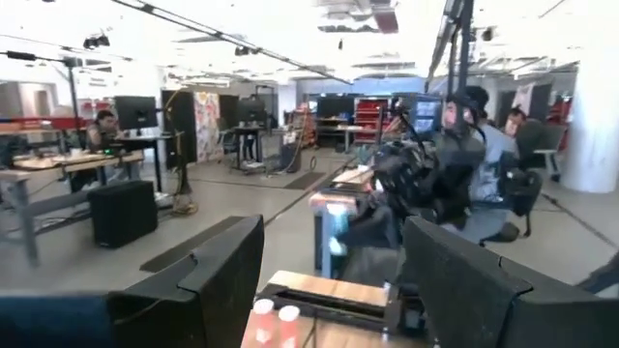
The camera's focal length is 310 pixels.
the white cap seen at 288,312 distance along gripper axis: 260 millimeters.
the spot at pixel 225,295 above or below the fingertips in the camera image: Below.
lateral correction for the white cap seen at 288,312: Left.
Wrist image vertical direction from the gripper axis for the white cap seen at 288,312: Down.
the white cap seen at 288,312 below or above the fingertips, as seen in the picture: Below.
